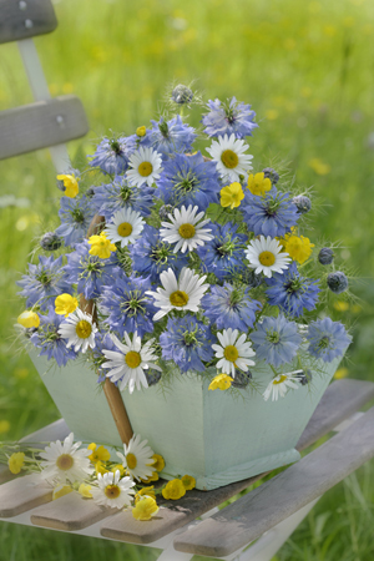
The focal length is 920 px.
[request] Looking at this photo, what's the depth of the wooden chair slat @ [70, 514]? Reply in plain English.
[reply] The distance from the camera to the wooden chair slat @ [70, 514] is 0.700 metres.
[request] Tell me how wide the white daisy @ [178, 292] is. Reply in plain English.
[reply] To fit around the white daisy @ [178, 292], the fingers should spread 0.042 metres.
[request] For this image, determine the depth of the white daisy @ [178, 292]. Reply in plain English.
[reply] The estimated depth of the white daisy @ [178, 292] from the camera is 0.655 metres.
